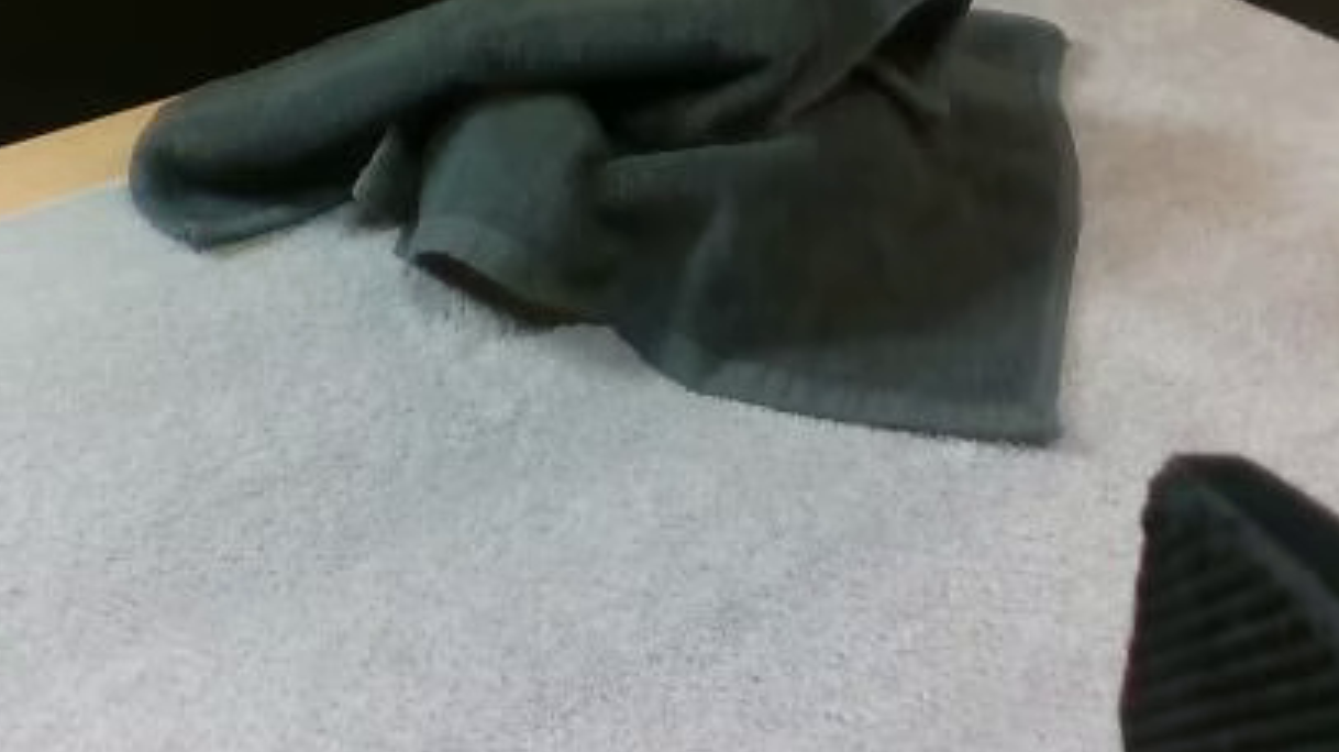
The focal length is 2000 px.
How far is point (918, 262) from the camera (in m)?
0.658
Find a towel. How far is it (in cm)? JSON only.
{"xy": [684, 163], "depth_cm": 64.4}
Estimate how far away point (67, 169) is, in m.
0.772
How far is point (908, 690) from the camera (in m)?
0.510
